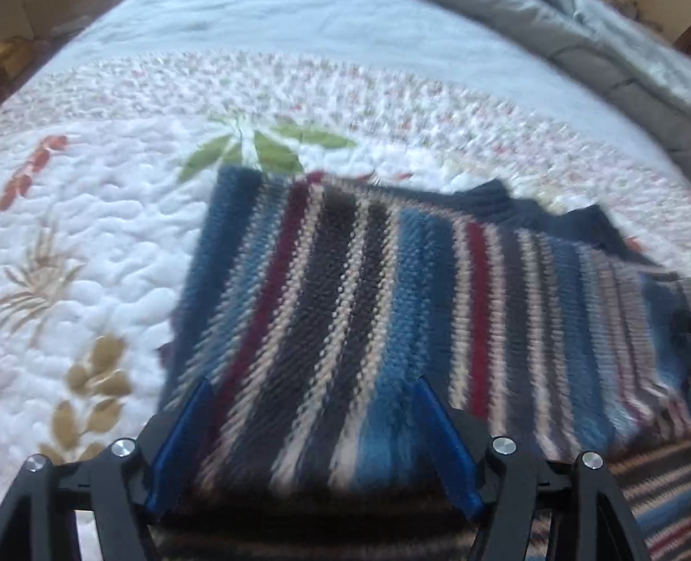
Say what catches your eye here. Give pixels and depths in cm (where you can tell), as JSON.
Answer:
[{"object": "white quilted bedspread", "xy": [107, 248], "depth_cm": 17.1}, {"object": "grey-blue duvet", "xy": [585, 31]}, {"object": "pale blue sheet", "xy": [291, 4]}]

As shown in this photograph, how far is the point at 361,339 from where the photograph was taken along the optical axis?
0.157 m

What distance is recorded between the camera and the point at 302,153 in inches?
9.36

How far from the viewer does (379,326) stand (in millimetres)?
162

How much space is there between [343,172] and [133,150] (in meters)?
0.170

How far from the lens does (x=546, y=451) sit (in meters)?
0.136

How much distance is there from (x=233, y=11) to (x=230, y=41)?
14.2 cm

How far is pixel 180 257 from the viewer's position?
0.586 feet

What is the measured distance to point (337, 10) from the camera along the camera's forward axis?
1.439ft

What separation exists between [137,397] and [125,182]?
155mm

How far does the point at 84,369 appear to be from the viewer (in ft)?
0.443

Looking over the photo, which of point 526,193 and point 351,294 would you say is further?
point 526,193

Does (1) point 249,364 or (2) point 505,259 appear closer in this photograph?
(1) point 249,364

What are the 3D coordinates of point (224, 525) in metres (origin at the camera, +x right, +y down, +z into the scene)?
(-0.052, 0.110, 0.112)

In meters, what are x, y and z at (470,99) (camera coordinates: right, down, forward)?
(0.153, -0.214, 0.336)

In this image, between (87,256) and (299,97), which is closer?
(87,256)

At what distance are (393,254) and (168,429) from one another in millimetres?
143

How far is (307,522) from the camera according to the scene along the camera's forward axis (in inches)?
4.65
